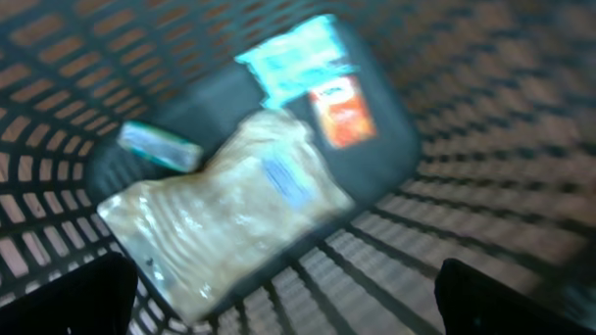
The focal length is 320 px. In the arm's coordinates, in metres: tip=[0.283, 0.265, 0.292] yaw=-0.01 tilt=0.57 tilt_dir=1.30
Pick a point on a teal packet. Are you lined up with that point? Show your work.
Teal packet: pixel (152, 143)
Going straight down, the gripper lands at: (243, 213)
Offset right in the picture ≈ -0.090 m
Offset up in the picture ≈ 0.068 m
Picture right, in the arm's axes = (cos(yaw), sin(yaw)) = (cos(-0.01), sin(-0.01)) = (1.000, -0.010)
Picture up, in the arm's axes = (-sin(yaw), cos(yaw)) = (0.010, 1.000)
Move = offset right × picture right + offset up × picture up = -0.090 × (1.000, -0.010) + 0.068 × (0.010, 1.000) = (-0.089, 0.069) m
Goal = tip + move = (0.283, 0.265) + (-0.089, 0.069) = (0.194, 0.334) m
Length of the move = √((-0.089)² + 0.069²) = 0.113 m
Lined up (within 0.02 m)? 0.113 ≥ 0.02, so no
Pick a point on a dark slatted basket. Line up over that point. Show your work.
Dark slatted basket: pixel (89, 51)
Going straight down, the gripper lands at: (243, 213)
Offset right in the picture ≈ -0.113 m
Offset up in the picture ≈ 0.119 m
Picture right, in the arm's axes = (cos(yaw), sin(yaw)) = (cos(-0.01), sin(-0.01)) = (1.000, -0.010)
Picture up, in the arm's axes = (-sin(yaw), cos(yaw)) = (0.010, 1.000)
Move = offset right × picture right + offset up × picture up = -0.113 × (1.000, -0.010) + 0.119 × (0.010, 1.000) = (-0.112, 0.120) m
Goal = tip + move = (0.283, 0.265) + (-0.112, 0.120) = (0.171, 0.385) m
Length of the move = √((-0.112)² + 0.120²) = 0.164 m
Lined up before moving (within 0.02 m)? 0.164 ≥ 0.02, so no
